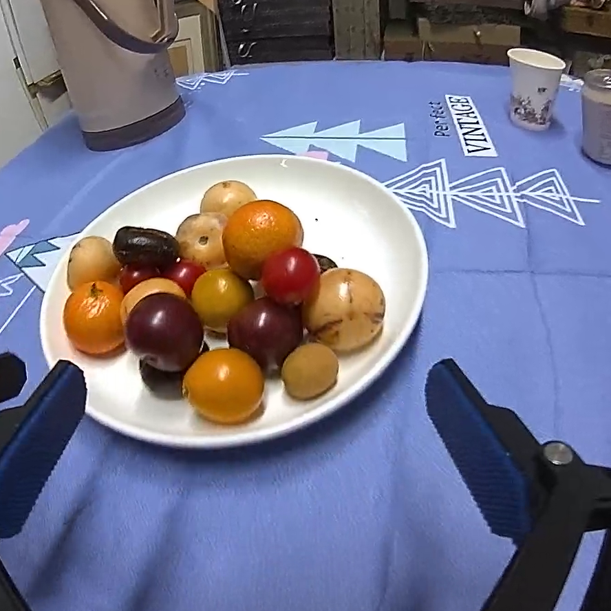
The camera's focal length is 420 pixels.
- The white plate or the small red fruit @ x=289, y=274: which one is farther away from the camera?
(A) the white plate
(B) the small red fruit
- A
- For this photo, is the tall tan thermos jug or the paper cup closer to the camera?
(A) the paper cup
(B) the tall tan thermos jug
- A
- Jaw opening for the small red fruit @ x=289, y=274? Roughly is fine.
- 1 inch
